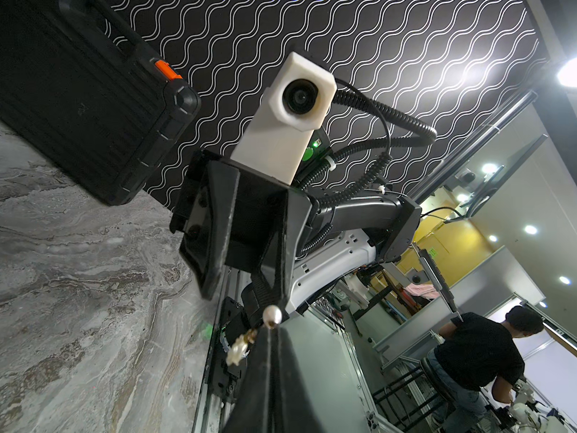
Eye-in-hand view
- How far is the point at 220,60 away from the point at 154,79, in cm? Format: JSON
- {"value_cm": 21.9}
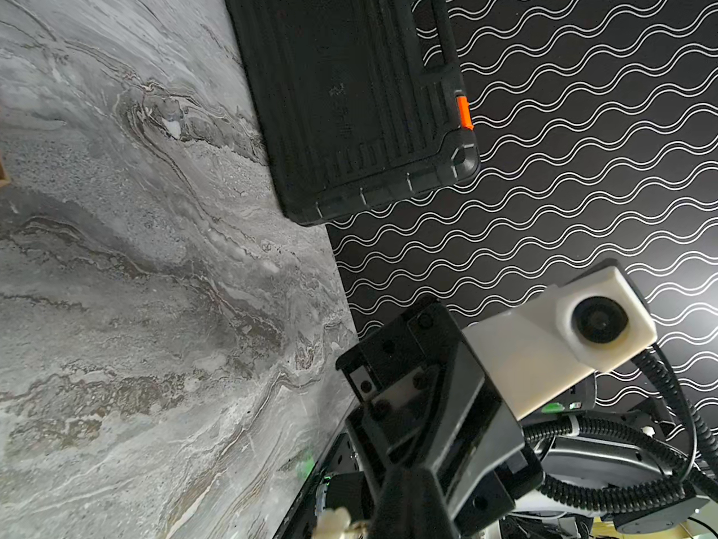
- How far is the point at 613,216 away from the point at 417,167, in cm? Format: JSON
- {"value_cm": 35.5}
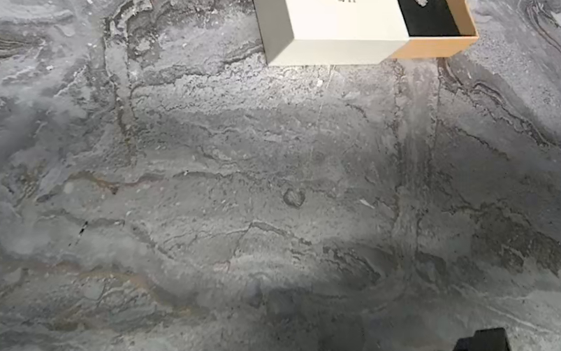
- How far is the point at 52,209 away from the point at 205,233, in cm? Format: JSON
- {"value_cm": 7.6}
